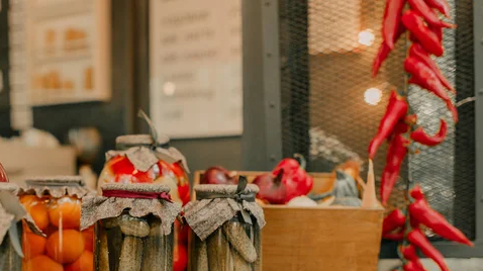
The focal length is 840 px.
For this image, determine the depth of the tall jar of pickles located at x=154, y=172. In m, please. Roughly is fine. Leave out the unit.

1.24

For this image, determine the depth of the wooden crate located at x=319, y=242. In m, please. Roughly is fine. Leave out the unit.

1.29

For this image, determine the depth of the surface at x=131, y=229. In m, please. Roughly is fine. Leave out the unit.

1.04

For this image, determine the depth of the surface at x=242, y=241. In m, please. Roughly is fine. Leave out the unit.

1.10

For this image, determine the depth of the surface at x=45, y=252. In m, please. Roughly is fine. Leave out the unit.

1.19

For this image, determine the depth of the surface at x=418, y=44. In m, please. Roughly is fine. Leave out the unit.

1.38

